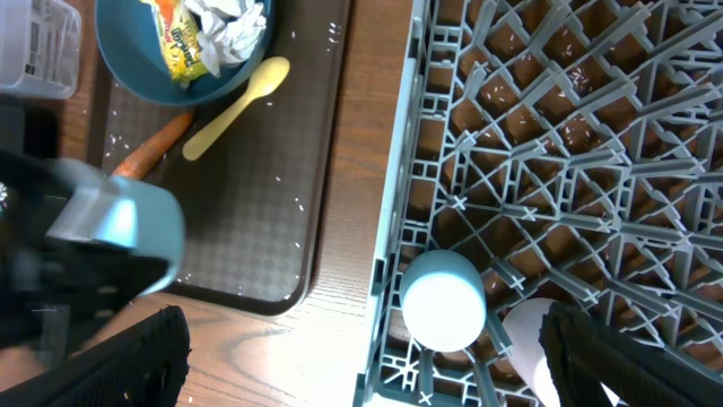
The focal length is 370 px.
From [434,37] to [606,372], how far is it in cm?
35.7

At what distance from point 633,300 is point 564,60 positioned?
0.23 m

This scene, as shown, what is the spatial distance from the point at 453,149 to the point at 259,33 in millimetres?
220

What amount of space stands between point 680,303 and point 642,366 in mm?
358

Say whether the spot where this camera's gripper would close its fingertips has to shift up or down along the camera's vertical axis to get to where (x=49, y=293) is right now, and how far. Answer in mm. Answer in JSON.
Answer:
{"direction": "down", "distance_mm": 21}

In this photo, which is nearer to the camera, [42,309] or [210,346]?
[42,309]

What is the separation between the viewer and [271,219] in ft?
1.34

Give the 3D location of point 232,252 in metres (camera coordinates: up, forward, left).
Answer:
(-0.058, 0.419, 0.144)

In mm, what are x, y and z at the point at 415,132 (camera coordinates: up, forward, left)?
(66, 351, -55)

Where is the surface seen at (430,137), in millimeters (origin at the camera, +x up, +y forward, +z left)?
(65, 371, -74)

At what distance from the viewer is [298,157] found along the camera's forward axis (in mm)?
402

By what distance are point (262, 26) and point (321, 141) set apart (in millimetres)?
125

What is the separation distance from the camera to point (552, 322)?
8.6 cm

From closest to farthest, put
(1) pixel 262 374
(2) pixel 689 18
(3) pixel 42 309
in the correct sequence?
(3) pixel 42 309
(2) pixel 689 18
(1) pixel 262 374

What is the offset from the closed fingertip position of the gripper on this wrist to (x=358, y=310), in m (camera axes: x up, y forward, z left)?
(-0.082, 0.302, -0.001)

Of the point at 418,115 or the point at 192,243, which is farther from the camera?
the point at 192,243

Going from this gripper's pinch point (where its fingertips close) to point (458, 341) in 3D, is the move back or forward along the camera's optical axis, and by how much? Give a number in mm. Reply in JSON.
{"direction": "forward", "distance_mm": 155}

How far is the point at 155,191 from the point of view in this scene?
34.2 cm

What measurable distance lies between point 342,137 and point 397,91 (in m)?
0.07

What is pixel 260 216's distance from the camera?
0.41 metres

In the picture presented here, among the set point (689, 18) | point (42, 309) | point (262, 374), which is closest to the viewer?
point (42, 309)

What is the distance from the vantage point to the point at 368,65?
1.277 feet

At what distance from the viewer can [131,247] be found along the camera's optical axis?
28.8 cm

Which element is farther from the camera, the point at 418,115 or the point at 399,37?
the point at 399,37

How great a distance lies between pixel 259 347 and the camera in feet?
1.37

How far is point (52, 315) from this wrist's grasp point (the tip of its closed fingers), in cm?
22.8

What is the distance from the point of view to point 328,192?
40.0cm
